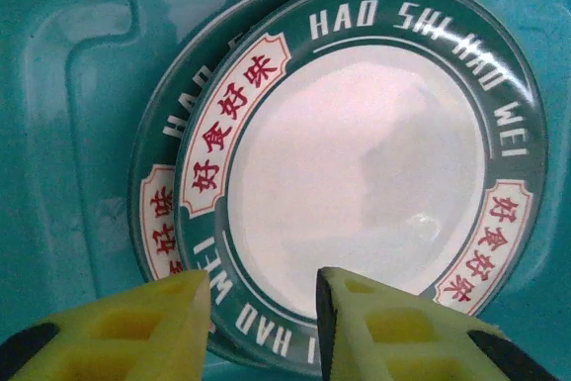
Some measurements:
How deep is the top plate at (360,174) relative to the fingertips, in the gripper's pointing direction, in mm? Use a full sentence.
The approach depth from the fingertips to the top plate at (360,174) is about 84 mm.
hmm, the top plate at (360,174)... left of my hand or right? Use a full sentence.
To grasp the top plate at (360,174), the jaws have to slide right.
